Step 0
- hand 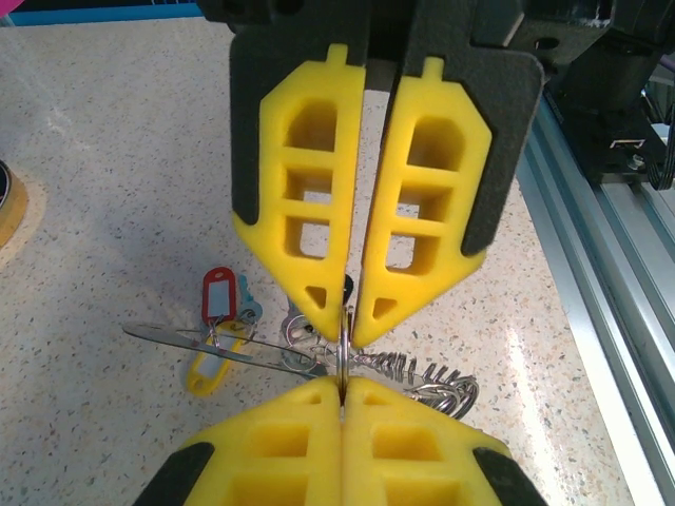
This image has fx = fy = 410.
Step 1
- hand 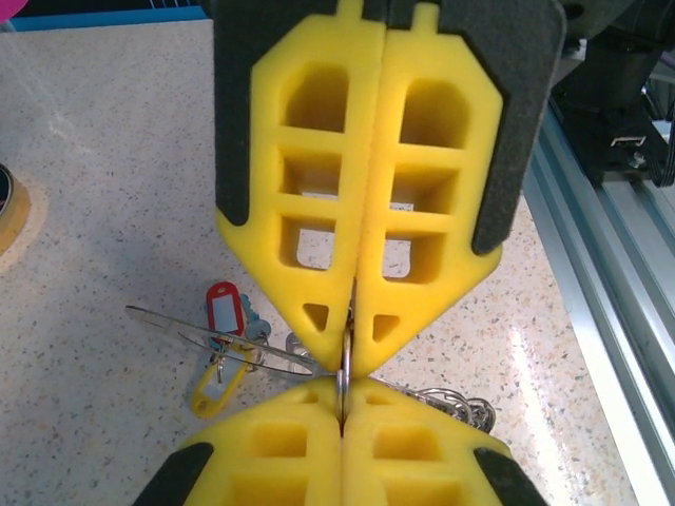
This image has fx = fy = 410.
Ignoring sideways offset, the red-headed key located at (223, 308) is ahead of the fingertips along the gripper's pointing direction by 15.3 centimetres.
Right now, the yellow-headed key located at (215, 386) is 17.5 centimetres from the gripper tips.
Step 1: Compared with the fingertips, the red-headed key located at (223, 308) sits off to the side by 7.8 centimetres left.
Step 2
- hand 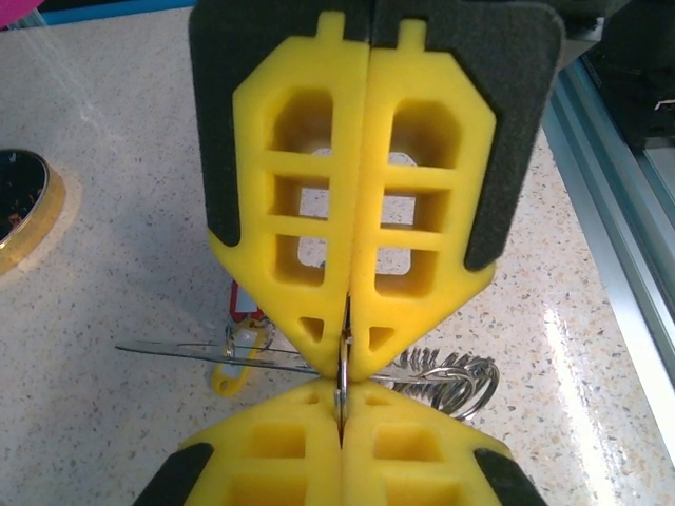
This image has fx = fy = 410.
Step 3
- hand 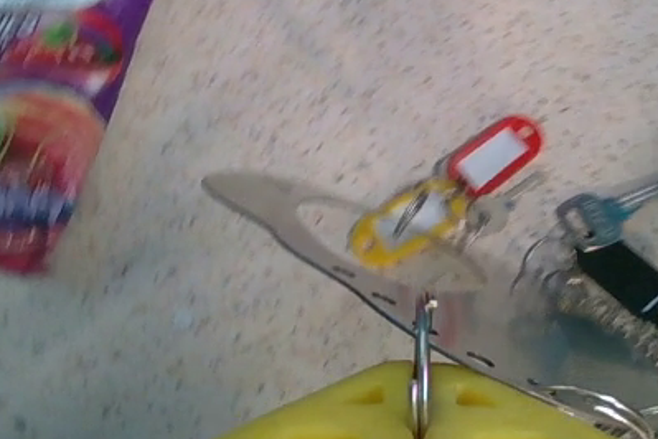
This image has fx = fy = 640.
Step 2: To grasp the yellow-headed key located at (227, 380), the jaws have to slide left.
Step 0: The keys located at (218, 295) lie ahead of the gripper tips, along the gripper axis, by 16.4 centimetres.
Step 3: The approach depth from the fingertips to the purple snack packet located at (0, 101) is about 16.6 centimetres.
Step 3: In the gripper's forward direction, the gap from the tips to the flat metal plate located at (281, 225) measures 15.3 centimetres.
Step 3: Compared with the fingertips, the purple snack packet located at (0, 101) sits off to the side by 16.8 centimetres left.
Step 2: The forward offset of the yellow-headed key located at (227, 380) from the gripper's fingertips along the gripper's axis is 11.4 centimetres.
